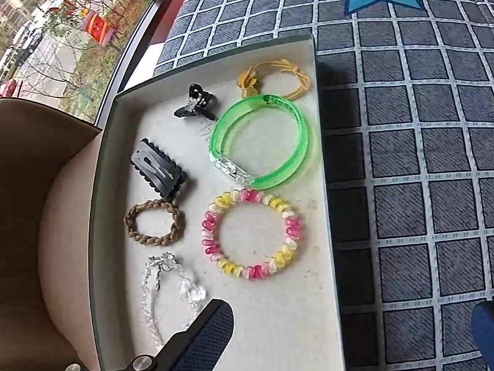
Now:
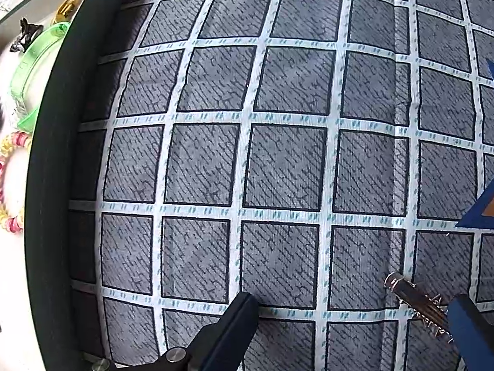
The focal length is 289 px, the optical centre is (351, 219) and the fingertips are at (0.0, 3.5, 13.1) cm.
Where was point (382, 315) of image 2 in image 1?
out of view
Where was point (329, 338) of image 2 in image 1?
out of view
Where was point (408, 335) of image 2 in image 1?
out of view
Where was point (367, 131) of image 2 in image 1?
out of view
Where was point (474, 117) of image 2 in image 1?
out of view
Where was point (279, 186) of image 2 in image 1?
out of view
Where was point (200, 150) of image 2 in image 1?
[451, 197]
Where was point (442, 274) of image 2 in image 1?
out of view
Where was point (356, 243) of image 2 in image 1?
out of view
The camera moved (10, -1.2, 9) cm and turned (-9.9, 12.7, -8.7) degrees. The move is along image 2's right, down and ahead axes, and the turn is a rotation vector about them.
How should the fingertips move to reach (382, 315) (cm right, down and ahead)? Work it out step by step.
In image 1: out of view, so can't triangulate
Depth by eye ≈ 13.0 cm
Right of the camera ≈ 1.5 cm
Down from the camera ≈ 4.5 cm
Offset = (right, down, depth) − fingertips = (1.5, 4.5, 13.0) − (0.0, 3.5, 13.1) = (1.5, 1.0, -0.1) cm
Between the fingers? yes
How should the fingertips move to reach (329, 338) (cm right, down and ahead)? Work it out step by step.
In image 1: out of view, so can't triangulate
Depth by eye ≈ 12.5 cm
Right of the camera ≈ -1.0 cm
Down from the camera ≈ 5.5 cm
Offset = (right, down, depth) − fingertips = (-1.0, 5.5, 12.5) − (0.0, 3.5, 13.1) = (-1.0, 2.0, -0.6) cm
Between the fingers? no
